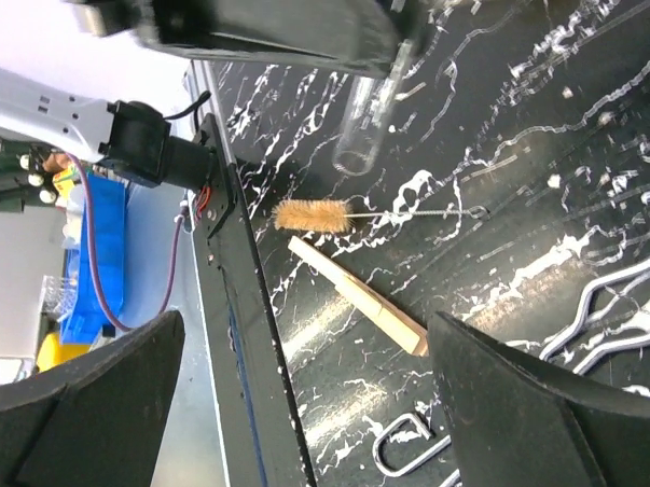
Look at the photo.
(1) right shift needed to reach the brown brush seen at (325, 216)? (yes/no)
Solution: yes
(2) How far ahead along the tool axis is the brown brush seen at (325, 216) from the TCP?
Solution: 16.7 centimetres
